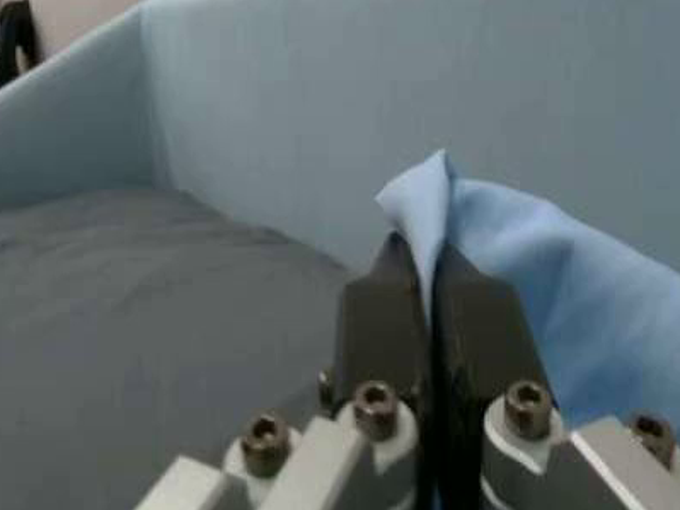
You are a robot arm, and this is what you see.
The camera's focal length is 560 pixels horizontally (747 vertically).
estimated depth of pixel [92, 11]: 6.4 ft
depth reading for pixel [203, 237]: 2.9 ft
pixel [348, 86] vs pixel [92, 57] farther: Pixel [92, 57]
